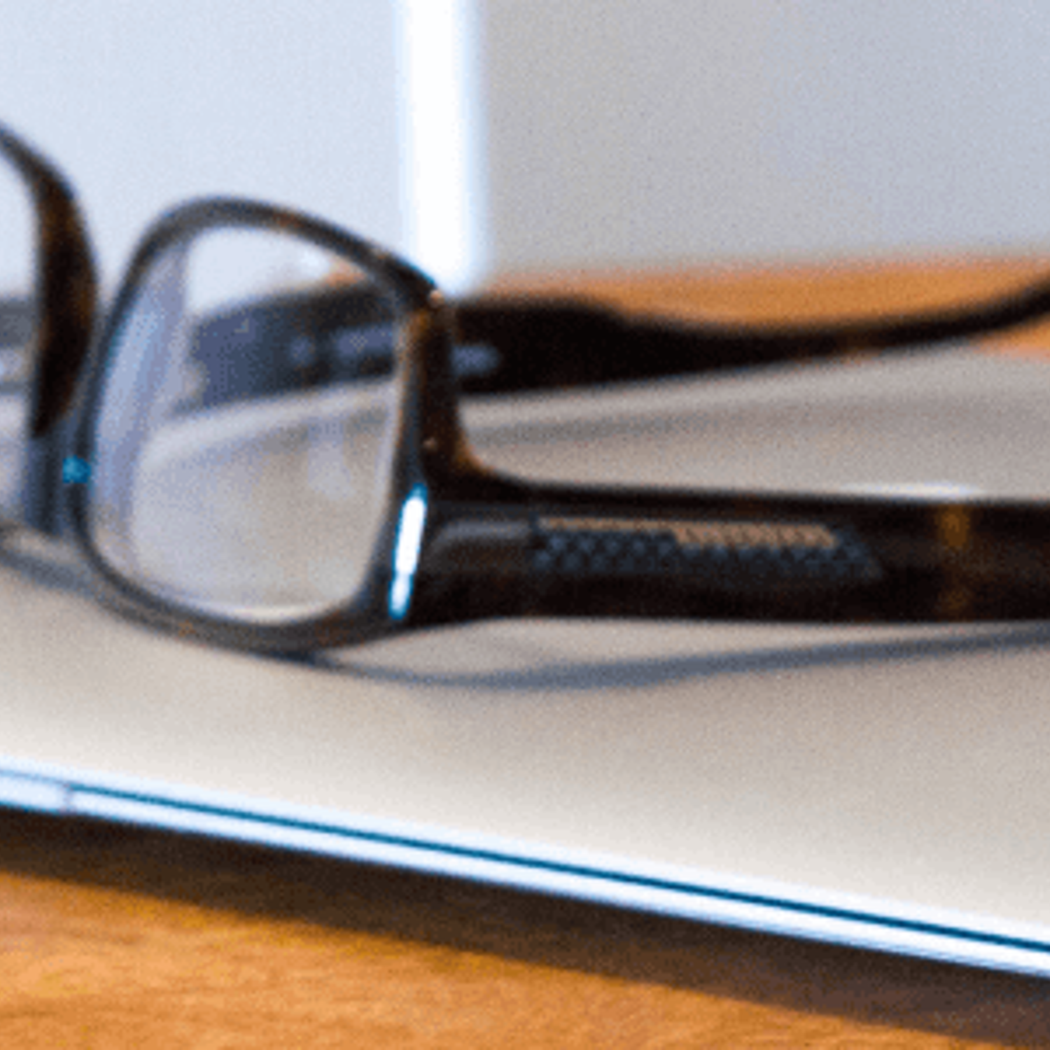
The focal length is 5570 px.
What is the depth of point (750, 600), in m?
0.469
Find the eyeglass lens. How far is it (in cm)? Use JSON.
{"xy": [250, 428], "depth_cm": 50.8}
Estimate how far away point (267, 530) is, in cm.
50.0
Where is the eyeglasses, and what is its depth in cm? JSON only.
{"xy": [400, 526], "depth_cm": 47.1}
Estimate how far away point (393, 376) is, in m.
0.480
